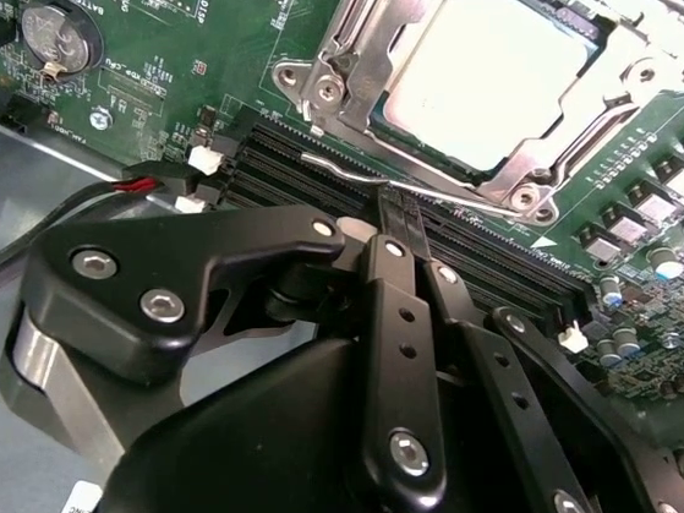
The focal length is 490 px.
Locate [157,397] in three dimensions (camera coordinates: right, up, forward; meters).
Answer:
(-0.027, -0.020, 0.071)

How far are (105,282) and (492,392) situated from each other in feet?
0.214

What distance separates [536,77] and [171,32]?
103mm

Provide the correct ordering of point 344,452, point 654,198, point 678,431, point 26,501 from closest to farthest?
1. point 344,452
2. point 26,501
3. point 654,198
4. point 678,431

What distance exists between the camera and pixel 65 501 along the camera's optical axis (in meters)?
0.112

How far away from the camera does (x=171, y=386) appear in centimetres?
7.3

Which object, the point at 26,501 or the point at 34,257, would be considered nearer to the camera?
the point at 34,257

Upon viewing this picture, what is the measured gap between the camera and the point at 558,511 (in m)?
0.065

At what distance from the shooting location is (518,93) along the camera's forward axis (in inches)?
5.01

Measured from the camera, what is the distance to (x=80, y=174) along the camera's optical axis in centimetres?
17.0

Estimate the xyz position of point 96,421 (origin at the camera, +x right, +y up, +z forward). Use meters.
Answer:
(-0.033, -0.022, 0.065)

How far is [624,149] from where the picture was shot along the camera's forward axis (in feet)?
0.461

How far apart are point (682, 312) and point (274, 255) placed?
0.540 ft

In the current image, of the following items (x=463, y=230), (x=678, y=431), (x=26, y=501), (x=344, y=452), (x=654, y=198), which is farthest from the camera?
(x=678, y=431)

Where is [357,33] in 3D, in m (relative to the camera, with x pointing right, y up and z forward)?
(0.004, 0.059, 0.125)

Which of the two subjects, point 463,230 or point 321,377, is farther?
point 463,230

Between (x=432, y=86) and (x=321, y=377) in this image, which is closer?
(x=321, y=377)

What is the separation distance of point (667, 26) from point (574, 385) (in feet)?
0.294

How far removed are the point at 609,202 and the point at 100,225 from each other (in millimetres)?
146

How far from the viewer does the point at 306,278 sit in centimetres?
11.0

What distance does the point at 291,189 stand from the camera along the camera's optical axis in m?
0.167

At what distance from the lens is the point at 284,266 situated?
0.107 meters

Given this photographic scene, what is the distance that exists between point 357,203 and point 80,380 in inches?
4.44
